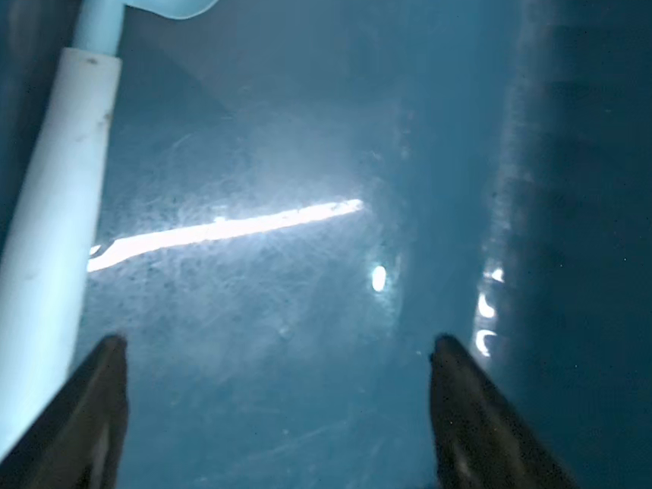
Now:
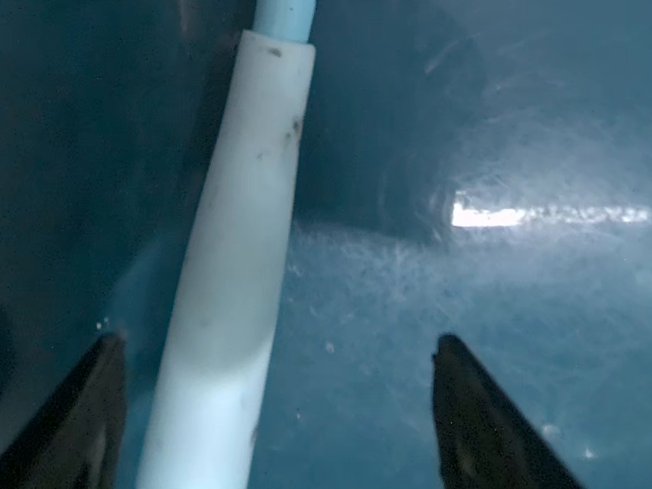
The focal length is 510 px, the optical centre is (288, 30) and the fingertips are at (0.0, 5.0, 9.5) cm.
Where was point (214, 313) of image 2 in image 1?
[37, 268]
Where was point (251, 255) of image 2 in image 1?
[70, 219]
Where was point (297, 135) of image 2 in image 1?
[107, 124]
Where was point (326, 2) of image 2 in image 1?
[123, 34]
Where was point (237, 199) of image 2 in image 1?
[60, 173]
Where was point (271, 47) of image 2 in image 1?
[88, 57]
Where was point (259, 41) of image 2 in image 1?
[78, 53]
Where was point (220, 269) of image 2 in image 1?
[44, 231]
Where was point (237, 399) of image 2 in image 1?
[56, 335]
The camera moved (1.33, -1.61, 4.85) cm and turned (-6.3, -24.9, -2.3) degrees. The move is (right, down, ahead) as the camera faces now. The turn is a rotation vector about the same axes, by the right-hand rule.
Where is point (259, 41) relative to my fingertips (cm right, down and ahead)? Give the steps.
Same point in image 1: (78, 53)
Lens distortion: small
Corrected for the turn = (78, 53) rotated by (6.3, 24.9, 2.3) degrees = (311, -7)
Disparity in x = 311 - 259 = 52 px
Pixels from centre = 311 - 288 = 23 px
Depth = (focal length · move right - pixels from centre · move ahead) / disparity = (510 · 1.33 - 23 · 4.85) / 52 = (678.3 - 111.55) / 52 = 566.75 / 52 = 10.9 cm
Right of the camera = (x - centre x) · depth / focal length = (259 - 288) · 10.9 / 510 = -0.6 cm
Down from the camera = (y - centre y) · depth / focal length = (41 - 30) · 10.9 / 510 = 0.2 cm
From the fingertips = (right, down, depth) - fingertips = (-0.6, 0.2, 10.9) - (0.0, 5.0, 9.5) = (-0.6, -4.8, 1.4) cm
Between the fingers? no
